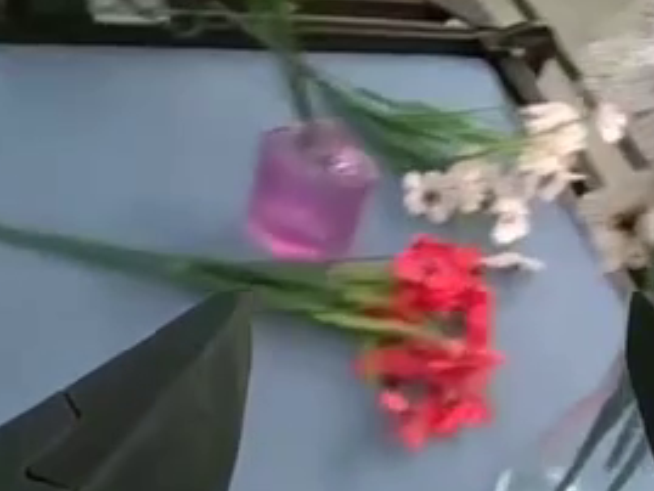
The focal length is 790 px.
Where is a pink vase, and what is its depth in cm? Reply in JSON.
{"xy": [317, 176], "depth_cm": 44.3}
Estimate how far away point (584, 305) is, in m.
0.512
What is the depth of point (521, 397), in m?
0.446
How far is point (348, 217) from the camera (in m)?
0.465
